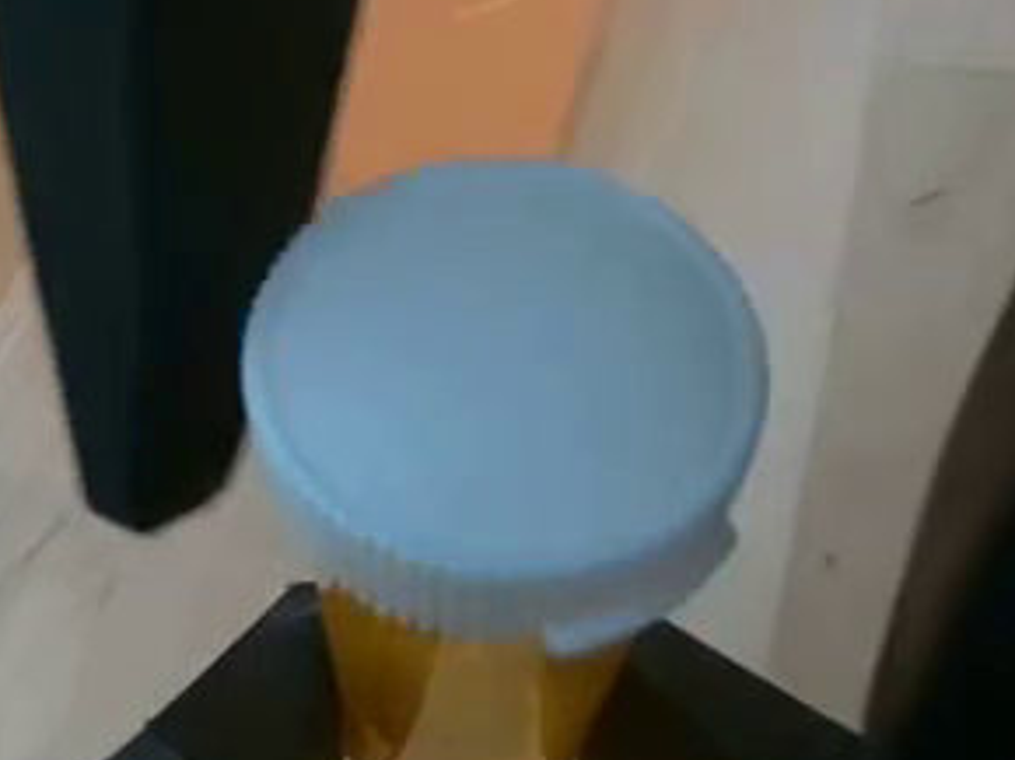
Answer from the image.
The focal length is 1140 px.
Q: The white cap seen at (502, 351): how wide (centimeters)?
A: Approximately 2.5 centimeters.
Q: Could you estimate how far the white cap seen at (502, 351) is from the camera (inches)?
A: The depth is 2.2 inches.
